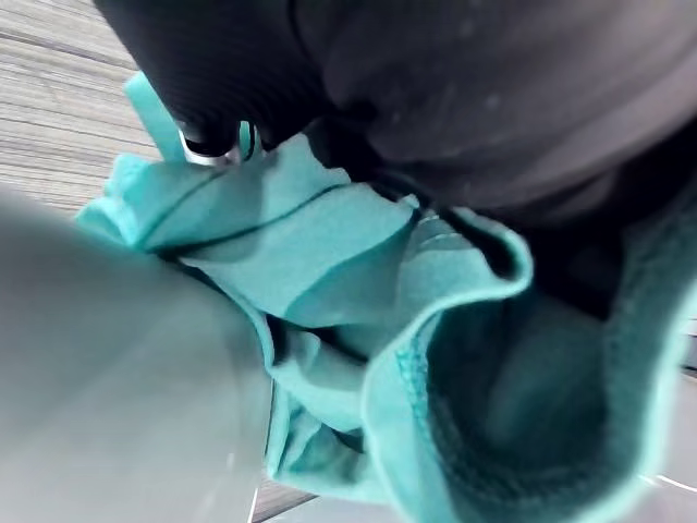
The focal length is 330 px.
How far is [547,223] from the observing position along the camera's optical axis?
0.204 feet

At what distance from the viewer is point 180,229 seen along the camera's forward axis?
0.08 m

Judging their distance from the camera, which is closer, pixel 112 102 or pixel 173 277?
pixel 173 277

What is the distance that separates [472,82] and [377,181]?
32mm

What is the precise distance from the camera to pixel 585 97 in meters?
0.04

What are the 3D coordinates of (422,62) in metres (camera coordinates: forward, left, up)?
(0.046, -0.009, 0.029)

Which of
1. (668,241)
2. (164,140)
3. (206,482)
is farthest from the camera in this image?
(164,140)

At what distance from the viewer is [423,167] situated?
0.06 meters

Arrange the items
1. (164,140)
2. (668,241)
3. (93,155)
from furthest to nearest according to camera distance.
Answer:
(93,155)
(164,140)
(668,241)

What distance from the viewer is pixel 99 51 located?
49.9 centimetres

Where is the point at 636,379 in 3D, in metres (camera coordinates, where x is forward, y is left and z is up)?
(0.052, -0.044, -0.017)

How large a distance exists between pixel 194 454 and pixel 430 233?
0.07 meters

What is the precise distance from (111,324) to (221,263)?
2.4 cm

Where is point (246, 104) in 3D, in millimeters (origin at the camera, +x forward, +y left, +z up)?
(66, 22, 34)

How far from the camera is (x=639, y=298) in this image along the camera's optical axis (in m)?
0.05

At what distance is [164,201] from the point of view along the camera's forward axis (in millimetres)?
75

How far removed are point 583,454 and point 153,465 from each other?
7.5 cm

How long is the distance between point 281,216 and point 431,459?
60 mm

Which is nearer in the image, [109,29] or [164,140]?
[164,140]

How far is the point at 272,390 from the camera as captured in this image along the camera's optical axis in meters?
0.09

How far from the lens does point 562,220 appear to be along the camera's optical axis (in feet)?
0.20

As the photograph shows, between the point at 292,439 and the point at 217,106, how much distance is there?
0.09 m

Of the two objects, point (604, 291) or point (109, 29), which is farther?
point (109, 29)
